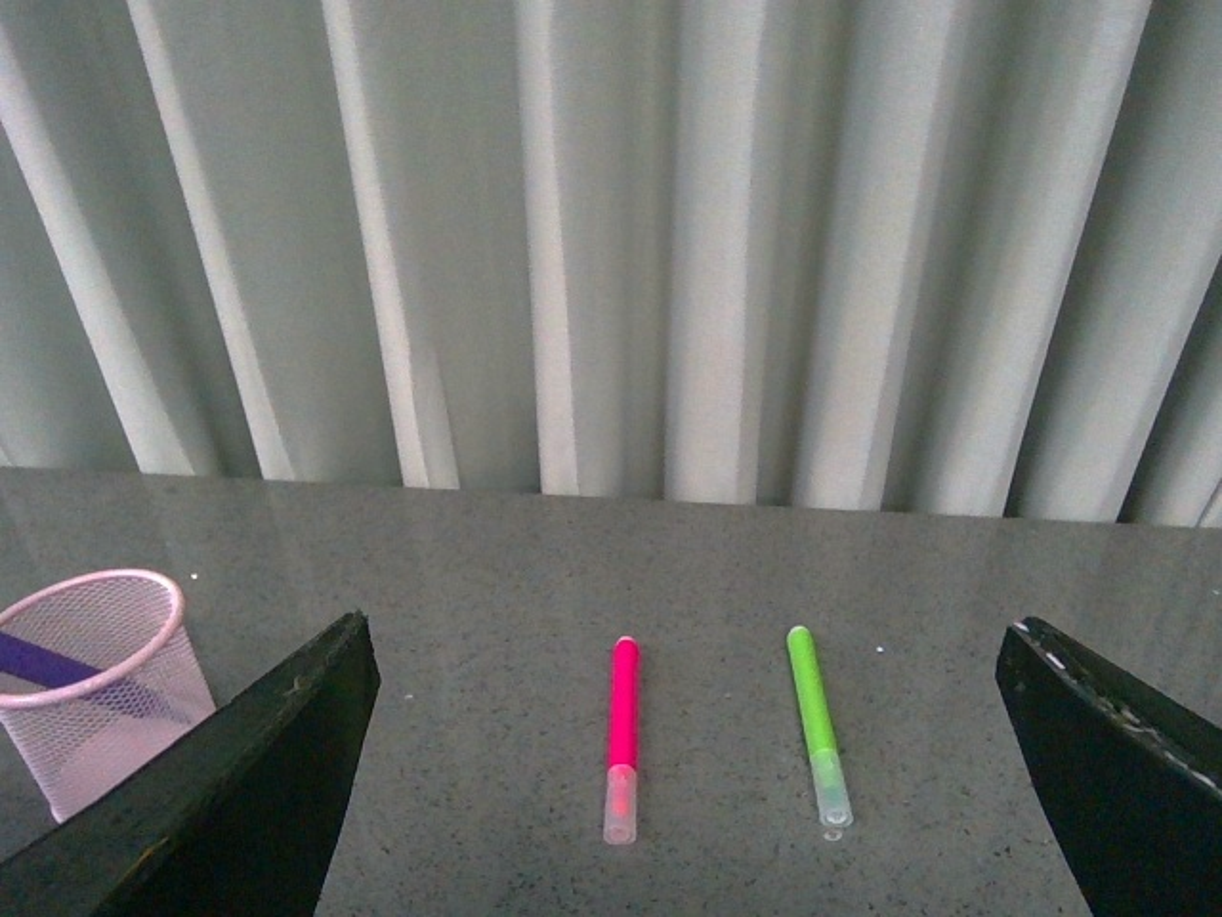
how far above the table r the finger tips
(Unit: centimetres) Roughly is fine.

The tips are 27 centimetres up.

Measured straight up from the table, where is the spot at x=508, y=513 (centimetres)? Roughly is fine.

It's 0 centimetres up.

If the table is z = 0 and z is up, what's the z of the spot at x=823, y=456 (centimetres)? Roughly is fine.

It's 5 centimetres up.

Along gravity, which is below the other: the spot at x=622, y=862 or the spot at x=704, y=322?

The spot at x=622, y=862 is lower.

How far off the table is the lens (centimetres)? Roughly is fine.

It's 34 centimetres up.

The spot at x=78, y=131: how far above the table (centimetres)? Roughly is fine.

It's 29 centimetres up.

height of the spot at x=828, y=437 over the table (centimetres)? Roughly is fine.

Its height is 6 centimetres.

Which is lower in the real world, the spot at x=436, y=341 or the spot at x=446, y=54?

It's the spot at x=436, y=341.

